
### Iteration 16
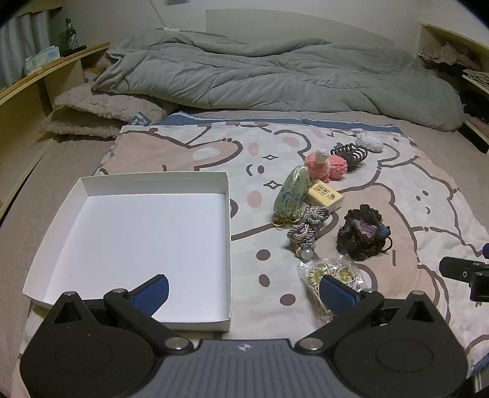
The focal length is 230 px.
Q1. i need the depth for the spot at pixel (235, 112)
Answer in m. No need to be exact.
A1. 0.72 meters

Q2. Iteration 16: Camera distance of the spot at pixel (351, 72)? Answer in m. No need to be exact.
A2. 0.75 meters


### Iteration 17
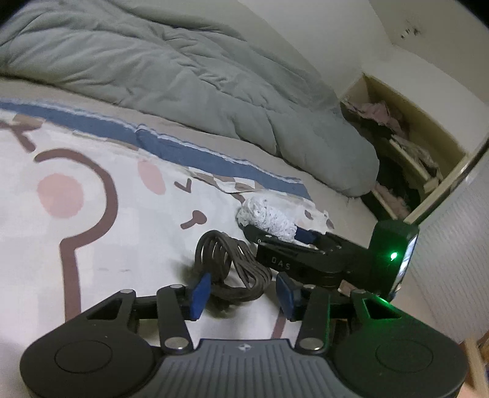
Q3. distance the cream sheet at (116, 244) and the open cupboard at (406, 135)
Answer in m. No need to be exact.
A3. 1.62 meters

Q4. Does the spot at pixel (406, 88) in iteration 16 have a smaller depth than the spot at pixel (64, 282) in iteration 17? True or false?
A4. false

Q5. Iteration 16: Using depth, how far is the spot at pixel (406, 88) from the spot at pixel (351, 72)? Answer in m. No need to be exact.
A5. 0.35 meters

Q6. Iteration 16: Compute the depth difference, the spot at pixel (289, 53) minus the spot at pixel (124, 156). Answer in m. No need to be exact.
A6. 0.36 meters

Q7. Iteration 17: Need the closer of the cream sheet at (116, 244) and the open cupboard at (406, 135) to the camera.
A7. the cream sheet

